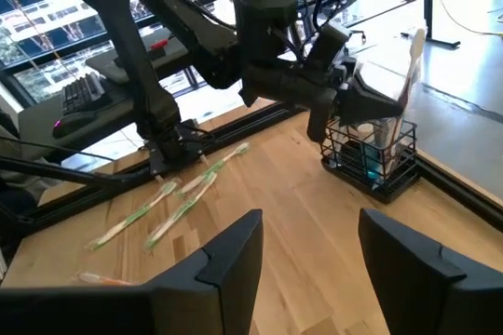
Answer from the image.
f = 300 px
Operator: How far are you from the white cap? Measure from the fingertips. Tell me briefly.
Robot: The gap is 362 millimeters.
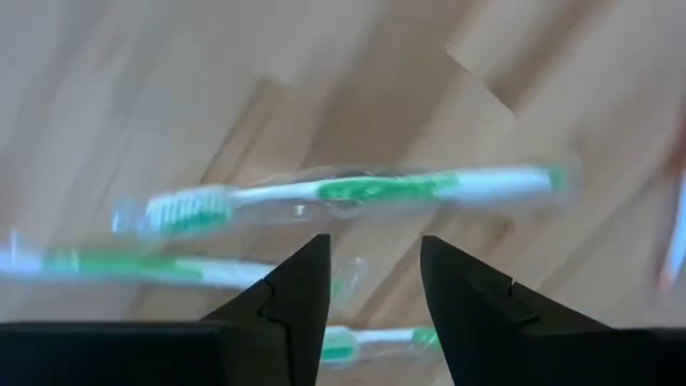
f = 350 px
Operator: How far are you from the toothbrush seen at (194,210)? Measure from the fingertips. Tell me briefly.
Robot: The gap is 84 millimeters.
